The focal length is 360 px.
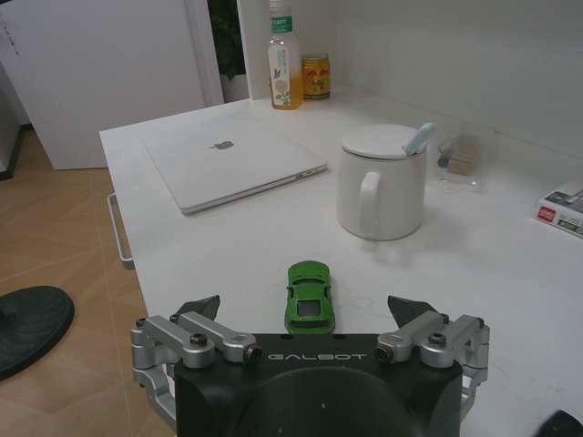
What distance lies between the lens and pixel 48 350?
3.980ft

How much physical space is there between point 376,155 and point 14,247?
81.57 inches

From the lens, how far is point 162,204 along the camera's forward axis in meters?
0.464

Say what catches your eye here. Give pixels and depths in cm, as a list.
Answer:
- car (310, 295): 28.3 cm

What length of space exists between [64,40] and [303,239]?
2.381 m

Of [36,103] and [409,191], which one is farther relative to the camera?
[36,103]

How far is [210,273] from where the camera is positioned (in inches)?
13.69

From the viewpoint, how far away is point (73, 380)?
112.5 cm

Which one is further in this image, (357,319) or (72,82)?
(72,82)

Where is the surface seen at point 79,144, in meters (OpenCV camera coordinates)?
(-1.415, -0.527, 2.418)

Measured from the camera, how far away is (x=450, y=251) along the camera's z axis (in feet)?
1.145

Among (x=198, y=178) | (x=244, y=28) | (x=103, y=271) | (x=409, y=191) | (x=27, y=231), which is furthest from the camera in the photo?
(x=27, y=231)

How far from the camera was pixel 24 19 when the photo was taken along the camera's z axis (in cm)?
199.7

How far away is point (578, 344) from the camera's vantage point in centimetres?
25.5

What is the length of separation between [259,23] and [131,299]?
111.2 cm

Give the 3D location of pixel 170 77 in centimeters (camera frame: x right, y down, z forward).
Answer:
(-72.2, -89.4, 220.7)

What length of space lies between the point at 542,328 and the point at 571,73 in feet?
1.251

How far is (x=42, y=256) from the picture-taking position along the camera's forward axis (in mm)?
1689
